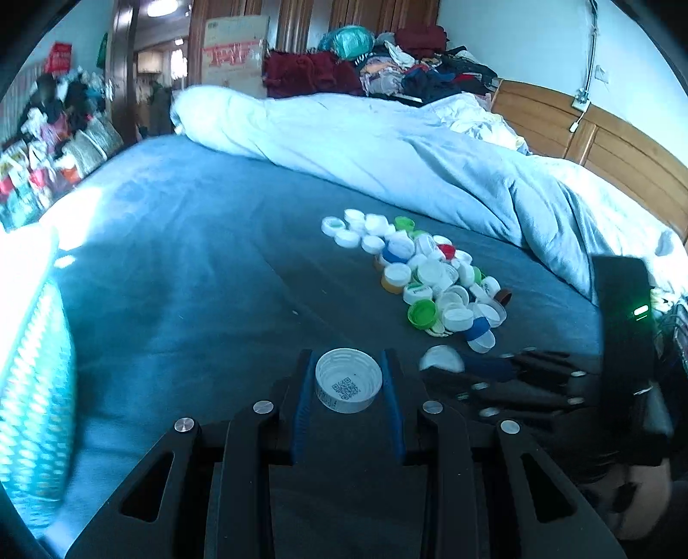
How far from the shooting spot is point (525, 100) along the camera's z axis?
822mm

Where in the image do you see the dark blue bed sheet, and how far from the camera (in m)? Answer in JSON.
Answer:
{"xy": [193, 275], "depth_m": 0.252}

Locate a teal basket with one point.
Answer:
(34,387)

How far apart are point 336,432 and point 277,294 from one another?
0.14 metres

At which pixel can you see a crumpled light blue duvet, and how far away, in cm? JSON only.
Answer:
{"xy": [387, 158], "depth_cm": 49.2}

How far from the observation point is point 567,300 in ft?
1.01

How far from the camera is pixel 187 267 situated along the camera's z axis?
25.9cm

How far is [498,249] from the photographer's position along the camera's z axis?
1.249ft

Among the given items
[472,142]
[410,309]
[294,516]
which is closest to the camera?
[294,516]

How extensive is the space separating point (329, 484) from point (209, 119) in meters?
0.89

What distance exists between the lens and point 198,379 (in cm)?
17.2

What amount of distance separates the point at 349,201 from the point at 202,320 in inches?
12.27

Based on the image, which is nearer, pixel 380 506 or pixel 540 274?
pixel 380 506

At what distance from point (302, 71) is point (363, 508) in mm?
1595

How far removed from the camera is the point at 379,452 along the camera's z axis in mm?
154

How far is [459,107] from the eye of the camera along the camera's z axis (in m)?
0.93

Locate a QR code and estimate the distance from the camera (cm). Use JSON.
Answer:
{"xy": [348, 380], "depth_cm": 10.0}

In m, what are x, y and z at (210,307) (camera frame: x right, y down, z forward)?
(-0.125, 0.015, 0.224)

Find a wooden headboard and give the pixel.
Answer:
[602, 145]

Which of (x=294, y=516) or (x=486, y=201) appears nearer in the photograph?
(x=294, y=516)

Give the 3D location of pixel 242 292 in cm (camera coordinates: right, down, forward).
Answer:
(-10.0, 0.1, 24.5)

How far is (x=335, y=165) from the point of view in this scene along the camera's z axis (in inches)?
18.84
